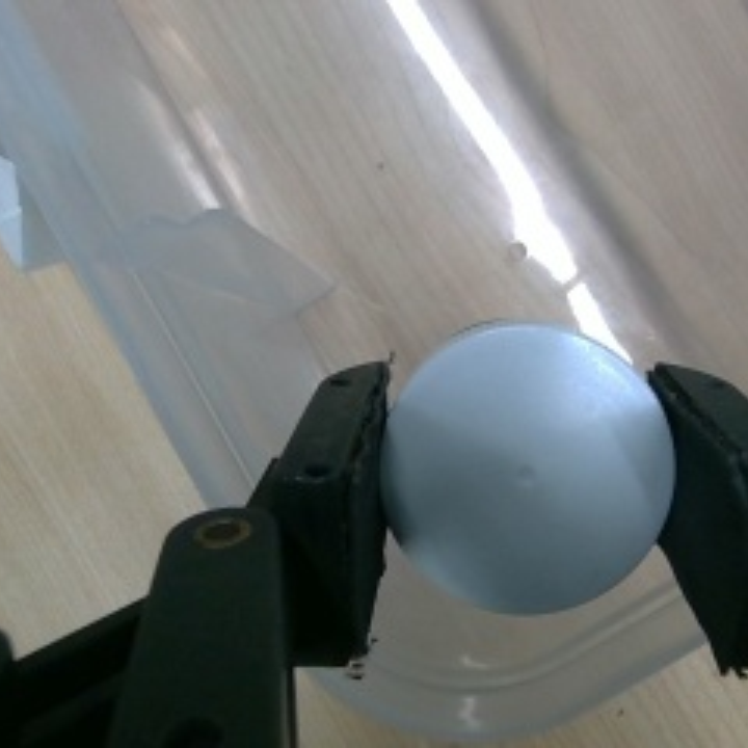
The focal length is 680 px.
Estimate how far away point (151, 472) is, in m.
0.21
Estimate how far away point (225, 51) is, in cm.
20.8
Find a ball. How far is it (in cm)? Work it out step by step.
Location: (528, 441)
Edge pixels: (384, 469), (674, 469)
Size in the image = 674 - 384 = 290 px
True size ≈ 3.8 cm
Depth = focal length * true size / size in the image = 680 * 3.8 / 290 = 8.9 cm
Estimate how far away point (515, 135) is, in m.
0.20
